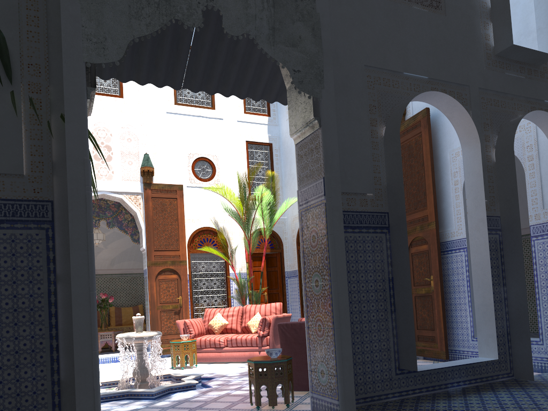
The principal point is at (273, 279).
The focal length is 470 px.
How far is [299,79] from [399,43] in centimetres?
106

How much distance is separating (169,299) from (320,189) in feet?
15.9

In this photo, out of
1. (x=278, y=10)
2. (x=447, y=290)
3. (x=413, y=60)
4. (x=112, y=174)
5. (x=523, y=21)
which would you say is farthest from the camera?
(x=112, y=174)

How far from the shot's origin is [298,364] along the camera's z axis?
350 centimetres

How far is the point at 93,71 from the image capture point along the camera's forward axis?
1.97m

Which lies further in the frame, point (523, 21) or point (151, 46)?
point (523, 21)

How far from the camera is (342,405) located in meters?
2.25

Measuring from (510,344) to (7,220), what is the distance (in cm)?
306

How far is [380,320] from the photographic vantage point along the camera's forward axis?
273cm

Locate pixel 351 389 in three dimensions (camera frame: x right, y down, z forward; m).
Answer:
(0.38, 0.53, 2.28)

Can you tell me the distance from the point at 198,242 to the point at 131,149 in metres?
1.64

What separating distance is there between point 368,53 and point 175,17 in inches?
50.9

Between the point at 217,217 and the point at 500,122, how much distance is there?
4659mm

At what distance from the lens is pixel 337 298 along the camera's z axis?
2.27 m

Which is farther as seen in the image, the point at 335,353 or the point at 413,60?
the point at 413,60

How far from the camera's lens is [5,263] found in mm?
1940

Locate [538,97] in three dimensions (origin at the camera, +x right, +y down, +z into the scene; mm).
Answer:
(1958, -1352, 3475)

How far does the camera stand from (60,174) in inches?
81.3

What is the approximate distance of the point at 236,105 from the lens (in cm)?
751

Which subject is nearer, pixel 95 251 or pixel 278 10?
pixel 278 10

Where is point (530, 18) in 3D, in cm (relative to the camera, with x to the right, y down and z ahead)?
(205, -208, 375)

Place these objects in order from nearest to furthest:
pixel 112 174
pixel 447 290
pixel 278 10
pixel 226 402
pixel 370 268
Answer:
pixel 278 10
pixel 370 268
pixel 226 402
pixel 447 290
pixel 112 174

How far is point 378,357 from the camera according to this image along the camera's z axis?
2.70m
